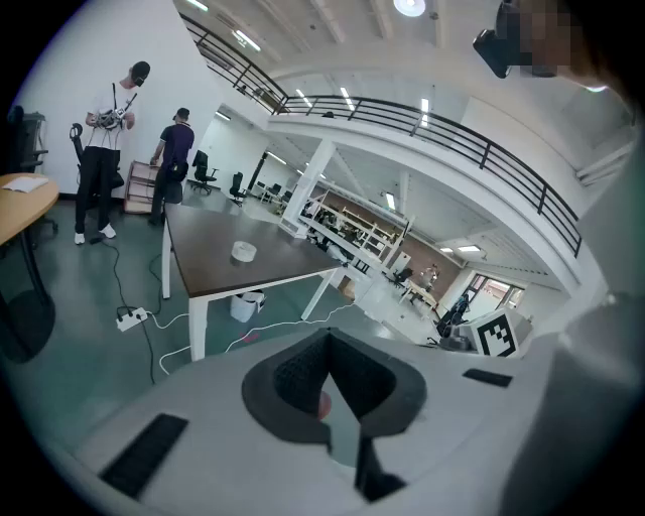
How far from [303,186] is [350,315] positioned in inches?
102.78

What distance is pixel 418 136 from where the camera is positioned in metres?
2.086

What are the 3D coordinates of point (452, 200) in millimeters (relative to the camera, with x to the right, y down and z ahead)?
(2849, -1263, 2727)

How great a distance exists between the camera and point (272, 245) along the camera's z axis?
102.9cm

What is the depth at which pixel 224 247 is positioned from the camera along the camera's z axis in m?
0.684

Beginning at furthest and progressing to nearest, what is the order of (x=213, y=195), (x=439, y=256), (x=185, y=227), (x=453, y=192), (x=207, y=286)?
(x=439, y=256) → (x=213, y=195) → (x=453, y=192) → (x=185, y=227) → (x=207, y=286)

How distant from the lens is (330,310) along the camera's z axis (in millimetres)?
2088

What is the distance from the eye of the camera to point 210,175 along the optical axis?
414.7 centimetres

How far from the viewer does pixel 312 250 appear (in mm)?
1401

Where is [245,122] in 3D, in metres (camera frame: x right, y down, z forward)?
(-2.741, -4.612, 3.878)

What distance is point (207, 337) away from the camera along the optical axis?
2.903 ft

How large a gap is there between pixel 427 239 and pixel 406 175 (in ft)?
11.496

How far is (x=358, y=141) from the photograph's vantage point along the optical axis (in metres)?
2.377

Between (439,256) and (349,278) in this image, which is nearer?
(349,278)

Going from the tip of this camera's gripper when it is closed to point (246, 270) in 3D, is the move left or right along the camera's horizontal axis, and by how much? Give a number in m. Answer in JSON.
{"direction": "left", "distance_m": 0.355}

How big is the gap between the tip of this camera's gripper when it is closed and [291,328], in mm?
1528

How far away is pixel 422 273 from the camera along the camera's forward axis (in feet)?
18.091

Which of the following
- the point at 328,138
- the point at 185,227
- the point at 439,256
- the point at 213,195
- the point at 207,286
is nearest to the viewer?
the point at 207,286

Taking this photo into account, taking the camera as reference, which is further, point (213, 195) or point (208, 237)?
point (213, 195)

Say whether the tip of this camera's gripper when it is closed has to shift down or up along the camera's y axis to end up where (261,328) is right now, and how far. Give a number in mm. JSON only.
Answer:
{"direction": "down", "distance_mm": 599}

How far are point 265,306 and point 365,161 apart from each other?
4048mm

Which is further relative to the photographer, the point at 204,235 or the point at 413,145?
the point at 413,145

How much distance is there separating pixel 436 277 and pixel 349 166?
5294 mm

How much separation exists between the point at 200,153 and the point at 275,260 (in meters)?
5.169

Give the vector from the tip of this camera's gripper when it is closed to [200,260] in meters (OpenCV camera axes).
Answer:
(-0.500, -0.036, 0.392)

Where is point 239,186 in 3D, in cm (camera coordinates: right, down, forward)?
(-322.1, -260.7, 500.6)

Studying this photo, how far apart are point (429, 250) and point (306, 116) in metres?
6.063
